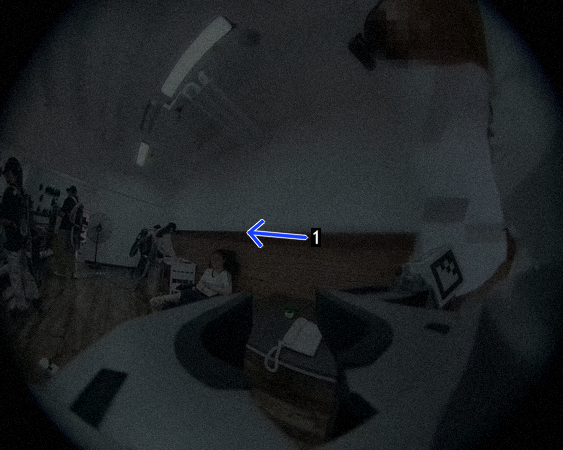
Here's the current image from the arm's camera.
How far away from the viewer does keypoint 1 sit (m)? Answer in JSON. {"estimate_m": 1.66}
